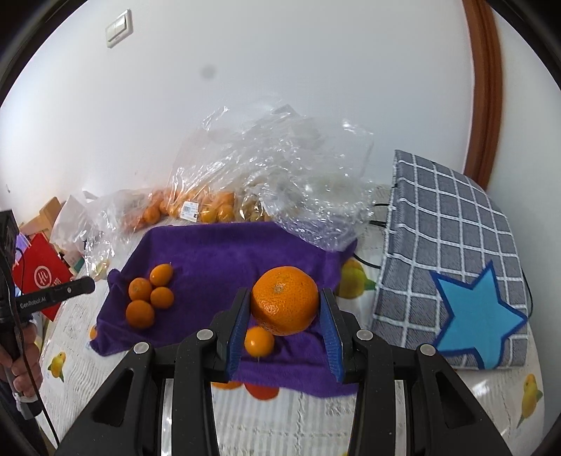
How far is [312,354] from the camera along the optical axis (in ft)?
0.603

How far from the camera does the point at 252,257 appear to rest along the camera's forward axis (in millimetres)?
317

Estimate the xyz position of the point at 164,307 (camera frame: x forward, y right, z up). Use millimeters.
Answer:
(253, -164, -93)

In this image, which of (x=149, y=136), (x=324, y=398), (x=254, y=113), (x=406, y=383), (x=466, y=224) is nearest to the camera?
(x=406, y=383)

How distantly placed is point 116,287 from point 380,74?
1.979ft

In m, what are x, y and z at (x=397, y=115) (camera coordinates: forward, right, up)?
(0.347, 0.230, 0.254)

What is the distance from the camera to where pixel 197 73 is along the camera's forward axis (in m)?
0.319

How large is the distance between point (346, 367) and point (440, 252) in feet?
0.849

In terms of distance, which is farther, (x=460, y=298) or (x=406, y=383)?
(x=460, y=298)

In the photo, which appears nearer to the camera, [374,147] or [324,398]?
[324,398]

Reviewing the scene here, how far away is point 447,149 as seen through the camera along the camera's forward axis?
37.0 centimetres

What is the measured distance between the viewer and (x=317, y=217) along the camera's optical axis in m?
0.303

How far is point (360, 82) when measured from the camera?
1.040 feet

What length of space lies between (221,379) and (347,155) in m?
0.252

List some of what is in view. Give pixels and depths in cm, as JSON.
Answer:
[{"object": "soft purple towel", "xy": [224, 260], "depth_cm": 32.2}]

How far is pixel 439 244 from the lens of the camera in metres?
0.244

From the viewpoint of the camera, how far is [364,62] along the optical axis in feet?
0.940

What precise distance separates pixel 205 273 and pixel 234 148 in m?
0.241
